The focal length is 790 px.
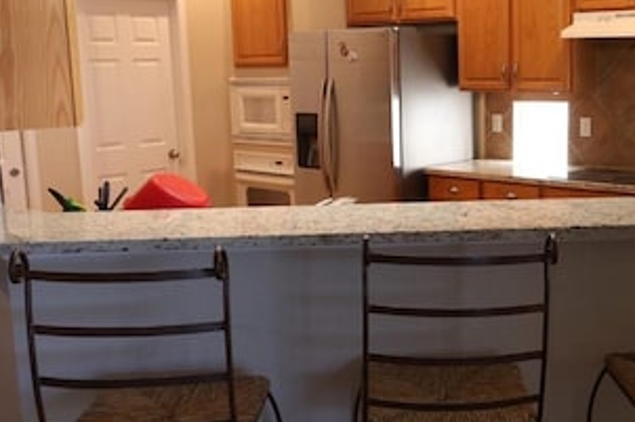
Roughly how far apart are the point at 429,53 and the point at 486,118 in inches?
23.9

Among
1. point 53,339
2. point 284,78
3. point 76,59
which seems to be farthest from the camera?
point 284,78

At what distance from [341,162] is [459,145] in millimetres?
759

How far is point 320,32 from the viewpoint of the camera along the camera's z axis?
15.9 ft

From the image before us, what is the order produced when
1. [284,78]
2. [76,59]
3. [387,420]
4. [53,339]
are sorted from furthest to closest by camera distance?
[284,78]
[76,59]
[53,339]
[387,420]

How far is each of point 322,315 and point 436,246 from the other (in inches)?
13.9

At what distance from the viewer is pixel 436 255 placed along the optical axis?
2067 millimetres

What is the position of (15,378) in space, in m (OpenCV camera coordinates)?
(-0.78, 0.44, 2.20)

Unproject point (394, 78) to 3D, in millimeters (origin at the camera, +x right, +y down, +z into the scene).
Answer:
(441, -751, 4463)

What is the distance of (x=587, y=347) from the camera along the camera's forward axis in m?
2.09

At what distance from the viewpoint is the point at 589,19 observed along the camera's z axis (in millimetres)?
4036

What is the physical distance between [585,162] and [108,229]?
329cm

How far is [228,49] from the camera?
5912 millimetres

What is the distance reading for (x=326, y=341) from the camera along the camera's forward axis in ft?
6.97

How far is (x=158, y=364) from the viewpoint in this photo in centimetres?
215

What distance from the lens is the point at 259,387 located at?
199 cm

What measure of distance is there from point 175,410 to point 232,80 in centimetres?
421

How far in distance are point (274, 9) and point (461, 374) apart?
395cm

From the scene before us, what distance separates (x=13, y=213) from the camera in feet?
7.57

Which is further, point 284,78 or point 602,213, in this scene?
point 284,78

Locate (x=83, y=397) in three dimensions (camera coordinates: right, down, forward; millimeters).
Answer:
(-608, 492, 2183)

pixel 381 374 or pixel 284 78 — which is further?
pixel 284 78

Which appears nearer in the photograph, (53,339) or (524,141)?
(53,339)
